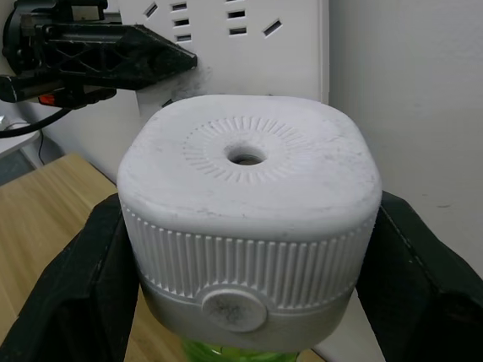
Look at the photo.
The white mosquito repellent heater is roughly 51 mm across.
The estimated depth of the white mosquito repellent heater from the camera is 61 mm.
